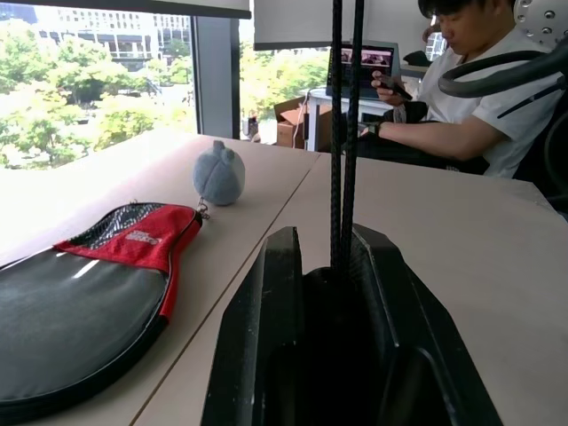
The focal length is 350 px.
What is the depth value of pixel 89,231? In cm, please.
roughly 35.2 cm
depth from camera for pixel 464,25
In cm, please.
roughly 86.1 cm
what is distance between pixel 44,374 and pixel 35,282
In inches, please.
roughly 3.9 in
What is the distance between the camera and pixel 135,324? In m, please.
roughly 0.260 m
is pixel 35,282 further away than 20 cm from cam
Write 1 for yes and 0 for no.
1
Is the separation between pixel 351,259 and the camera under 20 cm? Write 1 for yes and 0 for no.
1
